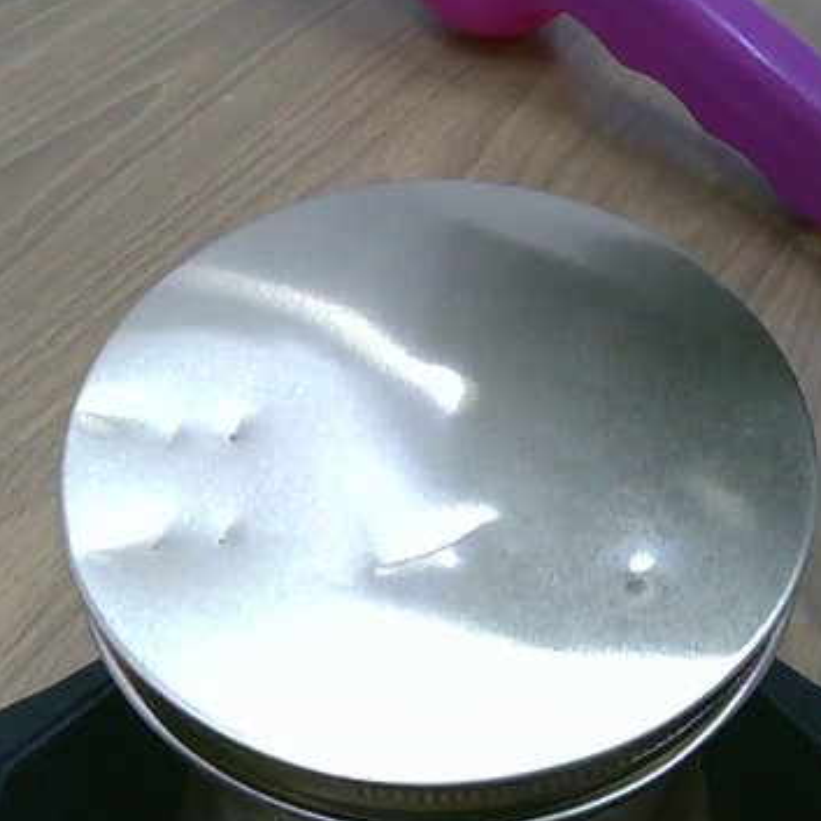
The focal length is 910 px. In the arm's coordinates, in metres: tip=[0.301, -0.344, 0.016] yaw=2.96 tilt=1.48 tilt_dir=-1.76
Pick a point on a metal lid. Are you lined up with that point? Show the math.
Metal lid: pixel (445, 489)
Going straight down, the gripper lands at: (446, 637)
Gap right in the image ≈ 0.000 m
Gap up in the image ≈ -0.013 m (measured in the arm's xy plane; from this camera angle, the point appears above the landing spot)
Image right, in the arm's axes = (cos(yaw), sin(yaw)) = (cos(2.96), sin(2.96)) = (-0.984, 0.181)
Image up, in the arm's axes = (-sin(yaw), cos(yaw)) = (-0.181, -0.984)
Move = gap right × image right + gap up × image up = 0.000 × (-0.984, 0.181) + (-0.013) × (-0.181, -0.984) = (0.002, 0.013) m
Goal = tip + move = (0.301, -0.344) + (0.002, 0.013) = (0.303, -0.331) m
Length of the move = √(0.002² + 0.013²) = 0.013 m
Lined up (within 0.02 m)? 0.013 < 0.02, so yes
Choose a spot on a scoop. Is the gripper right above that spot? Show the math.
Scoop: pixel (712, 50)
Going straight down, the gripper lands at: (446, 637)
Gap right in the image ≈ 0.059 m
Gap up in the image ≈ 0.142 m
Image right, in the arm's axes = (cos(yaw), sin(yaw)) = (cos(2.96), sin(2.96)) = (-0.984, 0.181)
Image up, in the arm's axes = (-sin(yaw), cos(yaw)) = (-0.181, -0.984)
Move = gap right × image right + gap up × image up = 0.059 × (-0.984, 0.181) + 0.142 × (-0.181, -0.984) = (-0.084, -0.129) m
Goal = tip + move = (0.301, -0.344) + (-0.084, -0.129) = (0.217, -0.473) m
Length of the move = √((-0.084)² + (-0.129)²) = 0.154 m
Lined up (within 0.02 m)? 0.154 ≥ 0.02, so no
